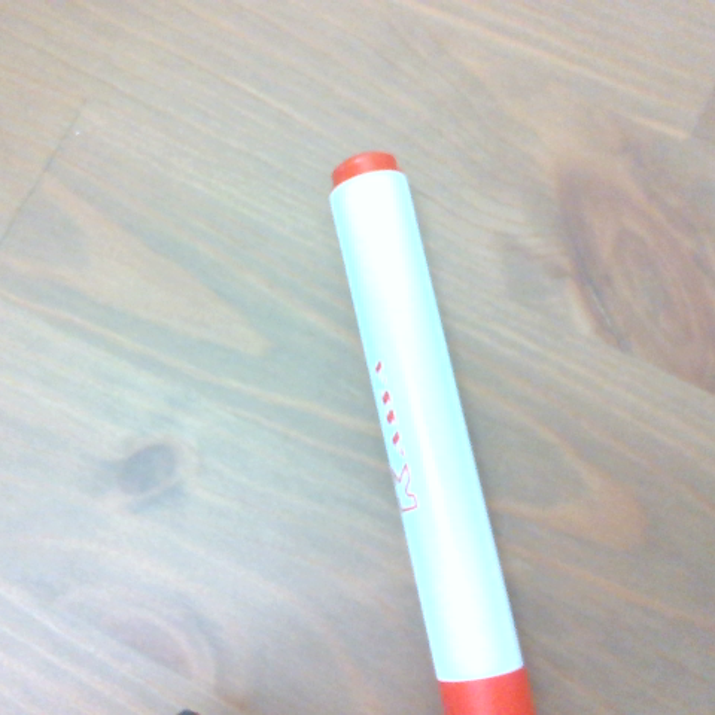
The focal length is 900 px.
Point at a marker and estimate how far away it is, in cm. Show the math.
Location: (458, 574)
Endpoints: (388, 448), (466, 429)
Apparent size = √((466 - 388)² + (448 - 429)²) = 80 px
Actual size ≈ 1.5 cm
Depth = focal length × actual size / apparent size = 900 × 1.5 / 80 = 16.9 cm
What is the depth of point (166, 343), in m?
0.180
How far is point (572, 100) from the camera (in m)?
0.192
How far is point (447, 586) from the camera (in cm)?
15.7
